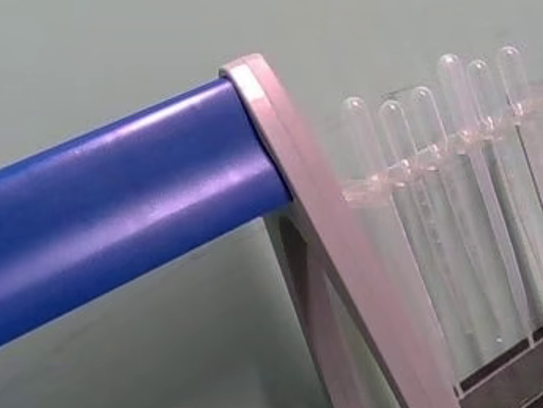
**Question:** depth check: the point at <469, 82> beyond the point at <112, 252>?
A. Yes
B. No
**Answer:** A

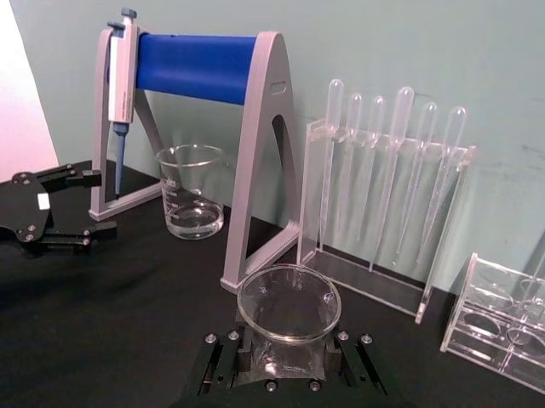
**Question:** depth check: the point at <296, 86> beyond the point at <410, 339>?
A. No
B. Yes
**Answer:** B

